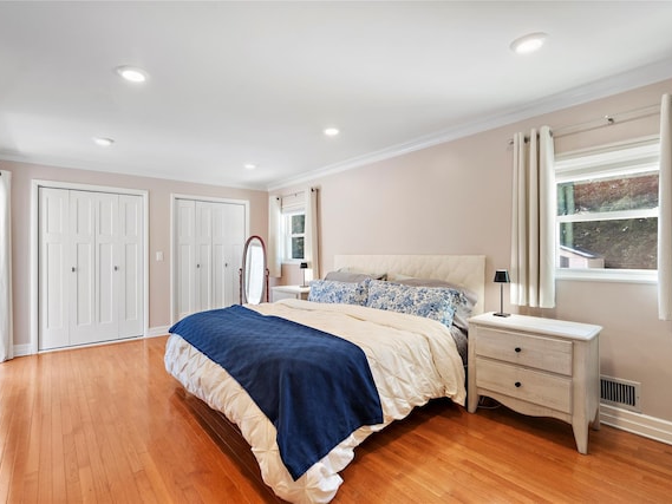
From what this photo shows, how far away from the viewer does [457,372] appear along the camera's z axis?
2631mm

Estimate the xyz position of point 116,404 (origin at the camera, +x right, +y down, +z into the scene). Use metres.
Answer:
(-1.74, 1.21, 2.75)

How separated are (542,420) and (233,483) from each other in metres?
2.14

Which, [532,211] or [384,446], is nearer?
[384,446]

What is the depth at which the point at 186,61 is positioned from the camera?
2099 mm

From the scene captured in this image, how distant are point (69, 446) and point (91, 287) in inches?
113

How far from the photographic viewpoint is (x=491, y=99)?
2.74 meters

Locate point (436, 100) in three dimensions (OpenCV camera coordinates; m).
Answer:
(0.77, -1.17, 2.76)

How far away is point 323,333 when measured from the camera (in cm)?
240

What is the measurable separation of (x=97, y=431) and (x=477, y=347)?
8.84ft

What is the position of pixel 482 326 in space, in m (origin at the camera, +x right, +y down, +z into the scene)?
(1.05, 0.54, 2.59)

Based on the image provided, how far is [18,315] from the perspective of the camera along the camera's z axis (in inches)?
158

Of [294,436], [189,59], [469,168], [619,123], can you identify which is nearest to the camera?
[294,436]

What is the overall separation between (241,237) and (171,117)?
3.00 meters

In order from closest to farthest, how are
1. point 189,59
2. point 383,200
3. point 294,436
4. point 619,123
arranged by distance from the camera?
point 294,436
point 189,59
point 619,123
point 383,200

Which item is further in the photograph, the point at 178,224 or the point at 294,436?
the point at 178,224

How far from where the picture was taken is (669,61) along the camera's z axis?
2.23 meters

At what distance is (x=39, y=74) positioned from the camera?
86.9 inches

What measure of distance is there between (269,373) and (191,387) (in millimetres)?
1044

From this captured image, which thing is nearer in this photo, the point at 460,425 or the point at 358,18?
the point at 358,18

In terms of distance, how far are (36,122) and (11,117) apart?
16cm

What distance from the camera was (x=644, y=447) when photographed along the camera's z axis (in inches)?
87.8

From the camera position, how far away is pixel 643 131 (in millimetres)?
2390
